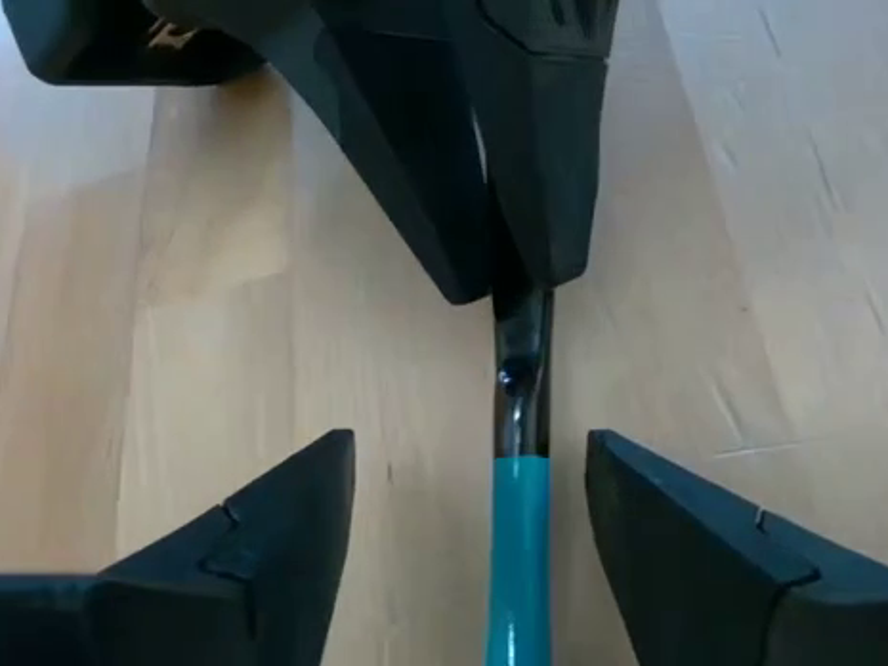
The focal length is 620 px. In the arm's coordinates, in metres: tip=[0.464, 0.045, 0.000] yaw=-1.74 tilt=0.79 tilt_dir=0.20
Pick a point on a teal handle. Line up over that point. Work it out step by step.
Teal handle: pixel (516, 645)
Spot straight below the gripper: (476, 463)
Gap right in the picture ≈ 0.007 m
Gap up in the picture ≈ -0.030 m
Picture right, in the arm's axes = (cos(yaw), sin(yaw)) = (cos(-1.74), sin(-1.74)) = (-0.168, -0.986)
Picture up, in the arm's axes = (-sin(yaw), cos(yaw)) = (0.986, -0.168)
Move = gap right × picture right + gap up × picture up = 0.007 × (-0.168, -0.986) + (-0.030) × (0.986, -0.168) = (-0.031, -0.002) m
Goal = tip + move = (0.464, 0.045) + (-0.031, -0.002) = (0.433, 0.043) m
Length of the move = √((-0.031)² + (-0.002)²) = 0.031 m
Lined up already (within 0.02 m)? 0.031 ≥ 0.02, so no
